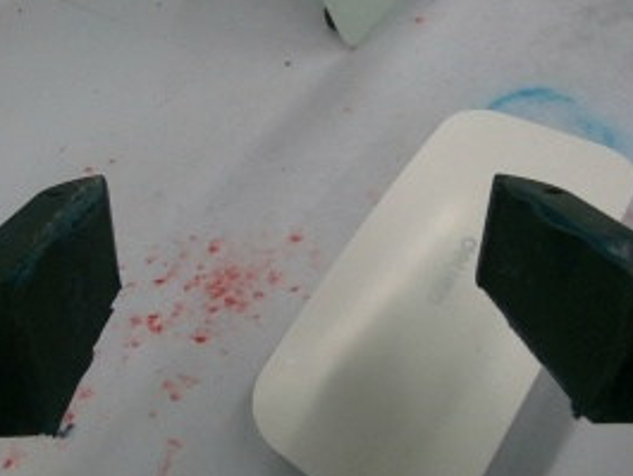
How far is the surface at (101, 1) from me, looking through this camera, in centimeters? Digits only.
30.9

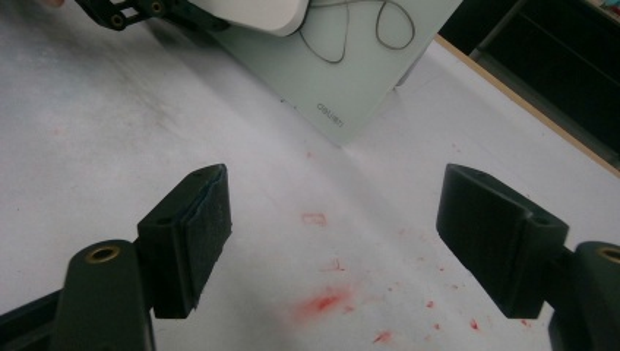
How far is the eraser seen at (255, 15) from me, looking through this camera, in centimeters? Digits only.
19.0

